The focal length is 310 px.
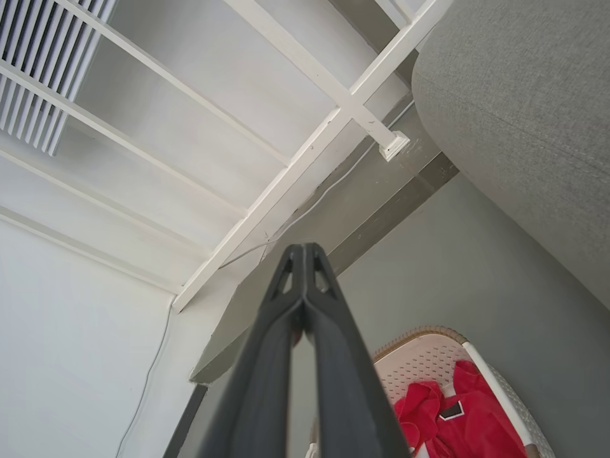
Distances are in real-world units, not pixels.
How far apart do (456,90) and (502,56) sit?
0.057 m

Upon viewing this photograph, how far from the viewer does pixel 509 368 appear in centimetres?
43.9

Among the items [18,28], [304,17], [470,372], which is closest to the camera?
[470,372]

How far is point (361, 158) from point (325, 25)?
37.5 cm

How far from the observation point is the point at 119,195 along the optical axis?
39.24 inches

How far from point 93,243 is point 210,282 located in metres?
0.394

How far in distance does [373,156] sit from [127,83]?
73.6 cm

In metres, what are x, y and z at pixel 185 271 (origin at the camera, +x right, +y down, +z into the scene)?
(-0.417, 0.151, 1.073)

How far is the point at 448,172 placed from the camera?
0.692 metres

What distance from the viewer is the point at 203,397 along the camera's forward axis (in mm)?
1096

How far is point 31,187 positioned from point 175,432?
0.912 metres

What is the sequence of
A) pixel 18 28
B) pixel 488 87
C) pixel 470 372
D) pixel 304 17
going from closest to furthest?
1. pixel 488 87
2. pixel 470 372
3. pixel 18 28
4. pixel 304 17

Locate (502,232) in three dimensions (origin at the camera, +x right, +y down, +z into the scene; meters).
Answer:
(0.343, 0.006, 0.549)

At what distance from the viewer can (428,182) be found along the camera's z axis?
704mm

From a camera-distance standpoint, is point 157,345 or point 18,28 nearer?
point 18,28

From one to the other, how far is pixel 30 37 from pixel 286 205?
79.5cm

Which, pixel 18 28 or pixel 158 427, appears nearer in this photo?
pixel 18 28

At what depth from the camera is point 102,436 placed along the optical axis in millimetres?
925

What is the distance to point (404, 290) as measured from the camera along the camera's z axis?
654mm

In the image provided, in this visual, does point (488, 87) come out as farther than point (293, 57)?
No

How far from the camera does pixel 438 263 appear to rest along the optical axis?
2.038ft

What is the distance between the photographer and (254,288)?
1052 mm

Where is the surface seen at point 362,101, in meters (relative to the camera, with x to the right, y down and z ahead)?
(0.133, -0.293, 0.722)
